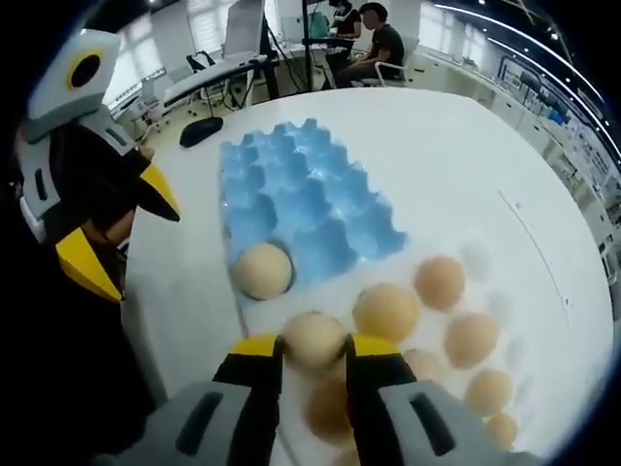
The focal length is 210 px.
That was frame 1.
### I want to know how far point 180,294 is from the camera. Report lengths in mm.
173 millimetres

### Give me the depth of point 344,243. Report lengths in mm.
164 millimetres

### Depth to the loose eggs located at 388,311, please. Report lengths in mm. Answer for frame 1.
116 millimetres

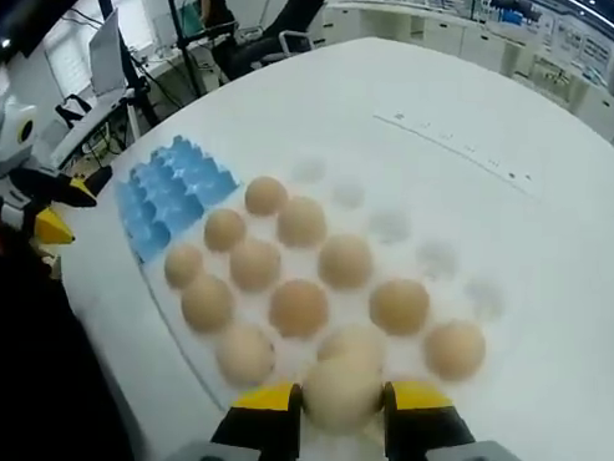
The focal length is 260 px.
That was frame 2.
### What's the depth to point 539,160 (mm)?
301 millimetres

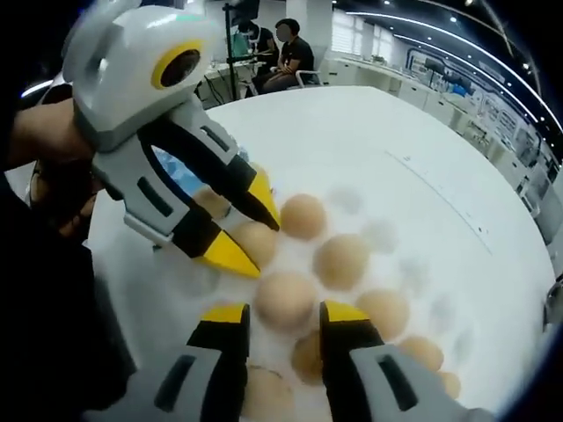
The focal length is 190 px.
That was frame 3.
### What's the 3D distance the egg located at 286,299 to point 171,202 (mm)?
88 millimetres

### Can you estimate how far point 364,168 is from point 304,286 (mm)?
227 millimetres

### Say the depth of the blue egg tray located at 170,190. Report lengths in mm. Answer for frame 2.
309 millimetres

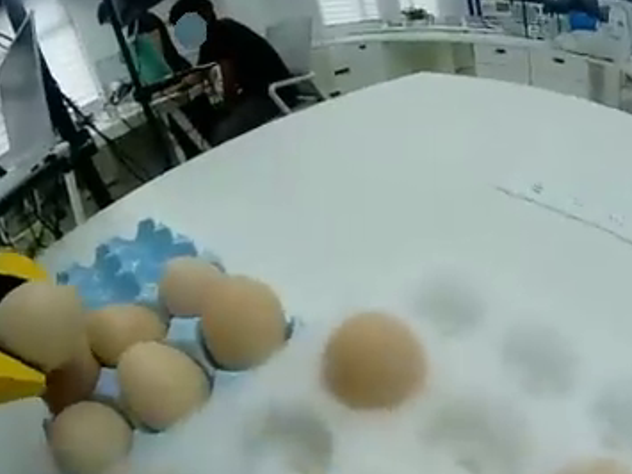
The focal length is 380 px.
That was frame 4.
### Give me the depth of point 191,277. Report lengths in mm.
204 millimetres

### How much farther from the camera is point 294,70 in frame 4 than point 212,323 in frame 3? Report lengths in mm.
1836 millimetres

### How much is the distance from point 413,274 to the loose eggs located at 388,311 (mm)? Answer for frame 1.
42 millimetres

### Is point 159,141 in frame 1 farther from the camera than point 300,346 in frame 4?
yes

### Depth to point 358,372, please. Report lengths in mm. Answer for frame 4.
135 millimetres

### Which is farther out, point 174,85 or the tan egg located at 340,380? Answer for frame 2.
point 174,85

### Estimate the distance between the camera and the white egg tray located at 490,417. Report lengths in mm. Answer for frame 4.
119 millimetres

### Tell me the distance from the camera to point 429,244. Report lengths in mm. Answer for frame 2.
204 millimetres

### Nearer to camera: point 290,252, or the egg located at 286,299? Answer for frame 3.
the egg located at 286,299

